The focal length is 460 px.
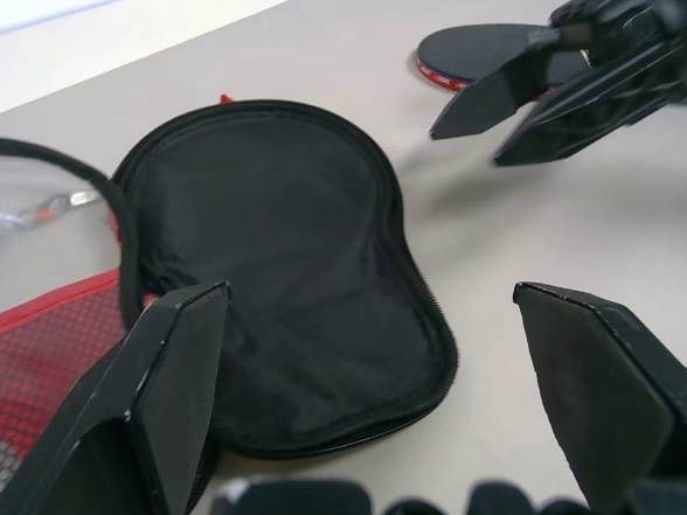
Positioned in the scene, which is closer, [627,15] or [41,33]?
[627,15]

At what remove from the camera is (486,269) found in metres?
0.245

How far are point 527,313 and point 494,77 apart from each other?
0.628 ft

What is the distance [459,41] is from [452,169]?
0.210 metres

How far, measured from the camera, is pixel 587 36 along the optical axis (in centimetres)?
20.4

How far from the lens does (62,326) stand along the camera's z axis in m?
0.203

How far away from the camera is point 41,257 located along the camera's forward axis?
0.253 metres

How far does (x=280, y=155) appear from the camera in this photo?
1.030 ft

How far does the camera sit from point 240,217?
270 millimetres

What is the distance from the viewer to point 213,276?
0.776ft

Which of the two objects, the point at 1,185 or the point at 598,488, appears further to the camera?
the point at 1,185

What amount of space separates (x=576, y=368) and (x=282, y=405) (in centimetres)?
13.0

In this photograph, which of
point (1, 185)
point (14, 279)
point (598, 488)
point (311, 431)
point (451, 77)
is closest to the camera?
point (598, 488)

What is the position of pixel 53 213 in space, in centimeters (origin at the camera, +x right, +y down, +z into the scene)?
(-17.8, -2.7, 27.7)

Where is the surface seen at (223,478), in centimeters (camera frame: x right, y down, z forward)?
(-4.4, 8.2, 16.9)

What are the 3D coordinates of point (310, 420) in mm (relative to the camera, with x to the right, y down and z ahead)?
(-13, 64, 181)

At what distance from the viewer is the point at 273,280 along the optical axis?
0.772 feet

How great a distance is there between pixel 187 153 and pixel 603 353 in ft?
0.970

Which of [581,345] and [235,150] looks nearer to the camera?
[581,345]

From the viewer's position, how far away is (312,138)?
1.073 ft

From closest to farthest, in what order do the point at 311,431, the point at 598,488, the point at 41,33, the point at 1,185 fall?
the point at 598,488
the point at 311,431
the point at 1,185
the point at 41,33

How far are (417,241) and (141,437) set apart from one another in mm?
214

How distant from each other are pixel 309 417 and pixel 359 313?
5.6cm
